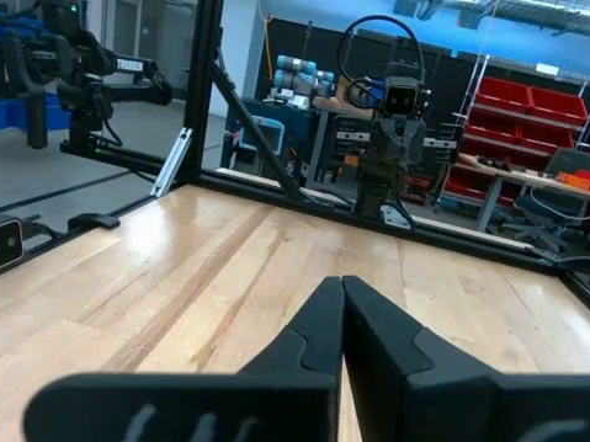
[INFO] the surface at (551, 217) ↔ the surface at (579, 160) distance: 55.3 cm
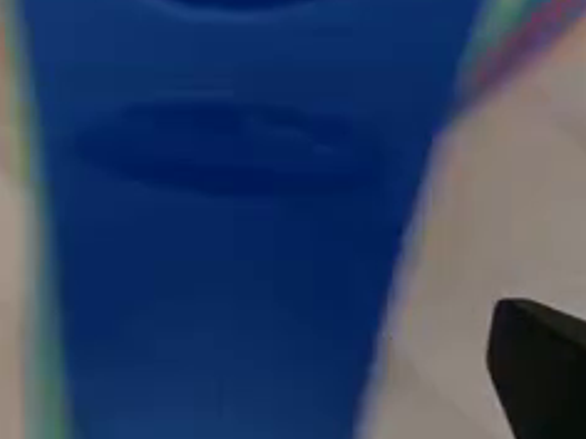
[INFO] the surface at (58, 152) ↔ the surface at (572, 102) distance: 9.3 cm
